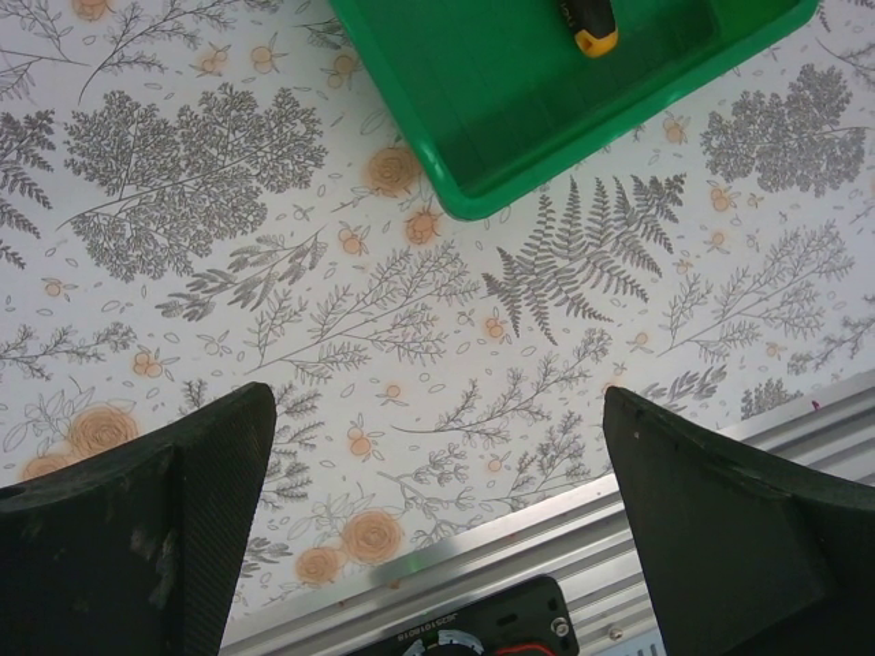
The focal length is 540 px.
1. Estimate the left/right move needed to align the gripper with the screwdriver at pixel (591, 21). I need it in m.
right: 0.090 metres
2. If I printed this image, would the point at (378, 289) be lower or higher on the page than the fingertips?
higher
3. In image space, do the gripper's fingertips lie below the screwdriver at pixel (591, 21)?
yes
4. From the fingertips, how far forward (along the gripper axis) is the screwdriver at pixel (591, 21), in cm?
26.3 centimetres
